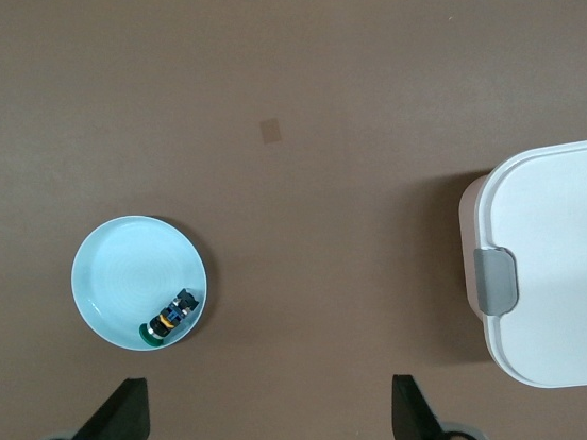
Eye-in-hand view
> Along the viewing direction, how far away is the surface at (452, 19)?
Approximately 51.4 centimeters
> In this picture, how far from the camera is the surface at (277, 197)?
Approximately 54.7 centimeters
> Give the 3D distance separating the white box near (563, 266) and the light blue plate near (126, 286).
Approximately 52.2 centimeters
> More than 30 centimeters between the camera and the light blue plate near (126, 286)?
Yep
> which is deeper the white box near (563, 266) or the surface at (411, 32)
The surface at (411, 32)
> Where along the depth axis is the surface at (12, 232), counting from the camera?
Approximately 57.6 centimeters
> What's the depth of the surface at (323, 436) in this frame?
Approximately 57.0 centimeters
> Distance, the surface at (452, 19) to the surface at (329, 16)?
Approximately 15.4 centimeters
